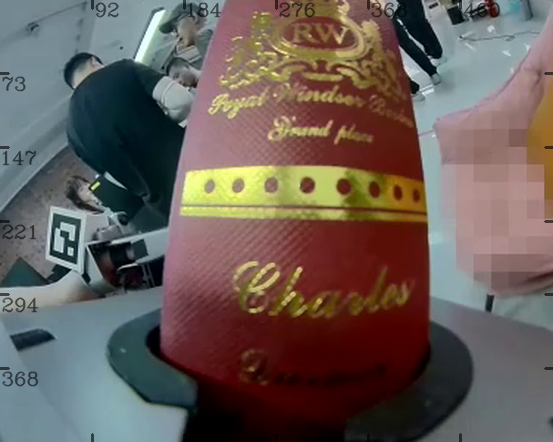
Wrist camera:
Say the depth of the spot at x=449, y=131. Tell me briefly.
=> Roughly 0.607m from the viewpoint.
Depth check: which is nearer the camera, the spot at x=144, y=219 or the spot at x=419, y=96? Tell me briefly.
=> The spot at x=144, y=219, I think.
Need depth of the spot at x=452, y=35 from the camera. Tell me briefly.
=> 1.867m from the camera.
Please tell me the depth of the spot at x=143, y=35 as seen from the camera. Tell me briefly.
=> The camera is 2.034m from the spot at x=143, y=35.
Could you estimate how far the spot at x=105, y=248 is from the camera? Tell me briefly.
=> I'd say 0.214m.
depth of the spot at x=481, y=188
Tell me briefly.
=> It's about 0.553m away.
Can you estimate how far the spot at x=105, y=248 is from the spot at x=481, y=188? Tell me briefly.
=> Somewhere around 0.918m.
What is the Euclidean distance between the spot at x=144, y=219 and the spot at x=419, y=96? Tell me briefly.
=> Around 2.494m.
